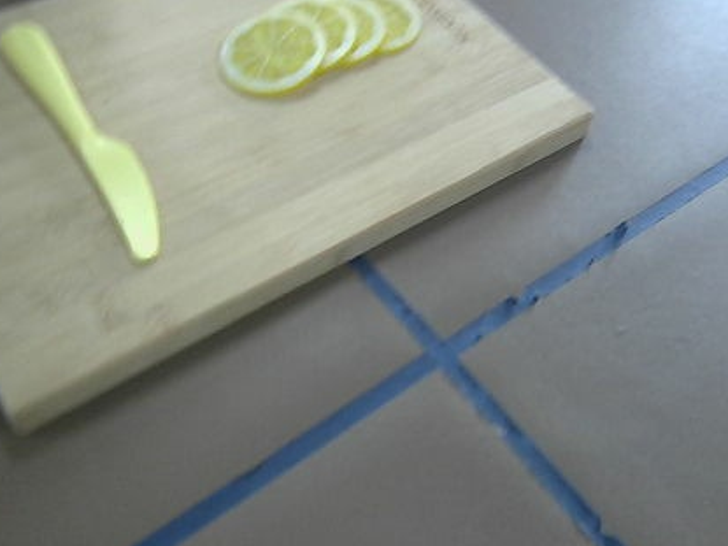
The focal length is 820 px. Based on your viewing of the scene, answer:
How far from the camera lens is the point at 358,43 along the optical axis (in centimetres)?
48.5

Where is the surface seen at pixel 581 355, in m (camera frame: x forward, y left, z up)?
(0.401, -0.109, -0.041)

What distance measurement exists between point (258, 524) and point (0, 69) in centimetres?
29.0

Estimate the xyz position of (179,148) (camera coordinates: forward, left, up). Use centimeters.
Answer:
(43.3, 9.5, 6.5)

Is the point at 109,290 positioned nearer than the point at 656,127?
Yes

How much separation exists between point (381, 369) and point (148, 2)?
0.274 metres

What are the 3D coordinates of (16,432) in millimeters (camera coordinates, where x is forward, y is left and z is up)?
(357, 147, -68)

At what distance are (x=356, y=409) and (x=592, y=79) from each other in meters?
0.276

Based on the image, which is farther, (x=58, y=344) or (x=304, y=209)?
(x=304, y=209)

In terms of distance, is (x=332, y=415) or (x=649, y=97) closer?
(x=332, y=415)

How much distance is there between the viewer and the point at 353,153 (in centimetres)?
44.0

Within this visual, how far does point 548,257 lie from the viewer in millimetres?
436

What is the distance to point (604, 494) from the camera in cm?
35.6

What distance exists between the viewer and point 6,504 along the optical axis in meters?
0.337

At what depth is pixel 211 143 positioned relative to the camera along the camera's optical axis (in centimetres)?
43.6

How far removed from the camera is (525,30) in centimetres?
53.9

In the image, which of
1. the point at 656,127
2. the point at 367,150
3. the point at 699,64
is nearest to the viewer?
the point at 367,150

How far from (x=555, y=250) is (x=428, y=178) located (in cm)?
7.9

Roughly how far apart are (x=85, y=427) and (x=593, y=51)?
0.384 metres

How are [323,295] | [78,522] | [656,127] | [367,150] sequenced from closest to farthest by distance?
[78,522] < [323,295] < [367,150] < [656,127]

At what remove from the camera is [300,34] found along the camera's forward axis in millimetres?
481

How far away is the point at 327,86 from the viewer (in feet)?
1.532

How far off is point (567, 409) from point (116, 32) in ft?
1.084
